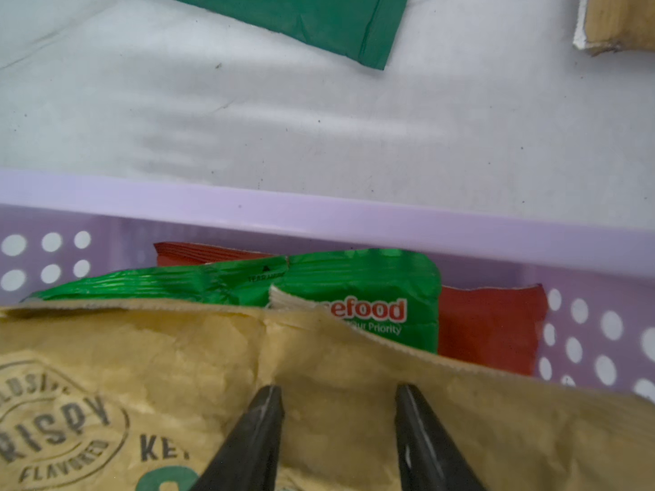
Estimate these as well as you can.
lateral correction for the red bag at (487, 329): right
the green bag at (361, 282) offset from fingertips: 0.8 centimetres to the right; 2.0 centimetres up; 3.2 centimetres forward
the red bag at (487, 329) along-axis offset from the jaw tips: 4.2 centimetres
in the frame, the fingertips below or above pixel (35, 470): above
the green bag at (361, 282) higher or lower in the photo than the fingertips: higher
